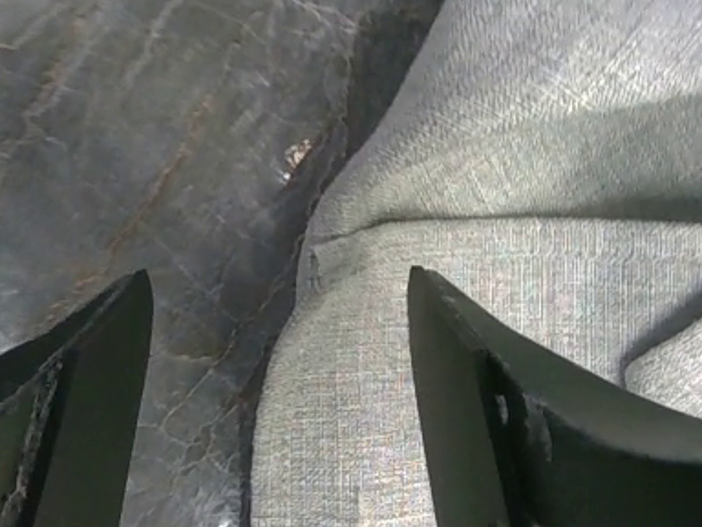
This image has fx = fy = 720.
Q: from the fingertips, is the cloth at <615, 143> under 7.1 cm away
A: nope
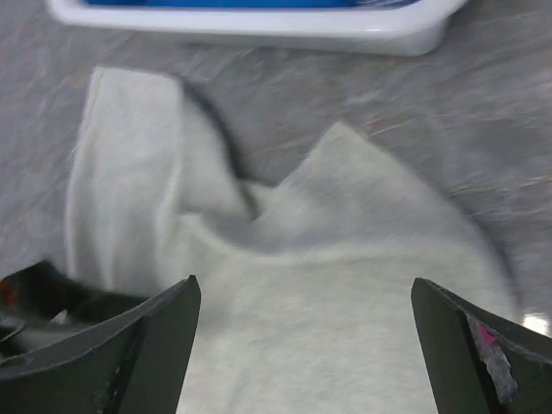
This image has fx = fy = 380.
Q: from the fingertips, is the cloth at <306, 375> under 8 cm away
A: nope
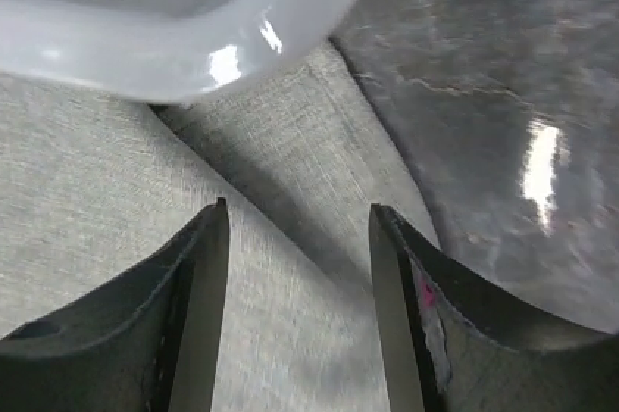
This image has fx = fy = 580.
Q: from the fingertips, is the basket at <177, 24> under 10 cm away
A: yep
